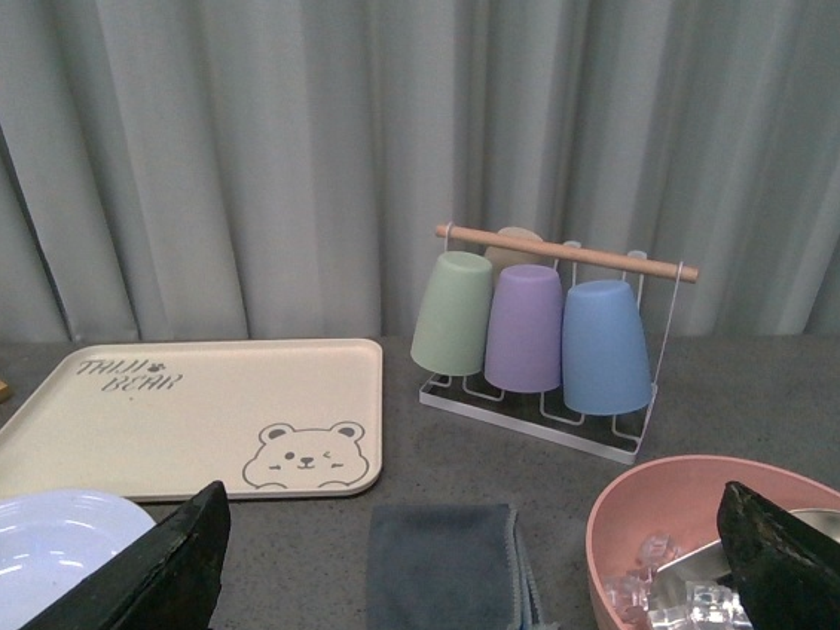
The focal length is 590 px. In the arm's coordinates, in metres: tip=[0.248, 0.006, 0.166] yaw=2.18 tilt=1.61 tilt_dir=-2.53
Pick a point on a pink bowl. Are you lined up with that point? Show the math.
Pink bowl: at (669, 494)
Where the gripper would land, going straight down: below the picture
Offset right in the picture ≈ 0.168 m
Offset up in the picture ≈ 0.252 m
Picture right, in the arm's axes = (cos(yaw), sin(yaw)) = (cos(2.18), sin(2.18)) = (-0.572, 0.820)
Picture up, in the arm's axes = (-sin(yaw), cos(yaw)) = (-0.820, -0.572)
Move = offset right × picture right + offset up × picture up = 0.168 × (-0.572, 0.820) + 0.252 × (-0.820, -0.572) = (-0.303, -0.006) m
New position = tip + move = (0.248, 0.006) + (-0.303, -0.006) = (-0.055, 0.000) m
Length of the move = √((-0.303)² + (-0.006)²) = 0.303 m
Lined up (within 0.02 m)? 0.303 ≥ 0.02, so no
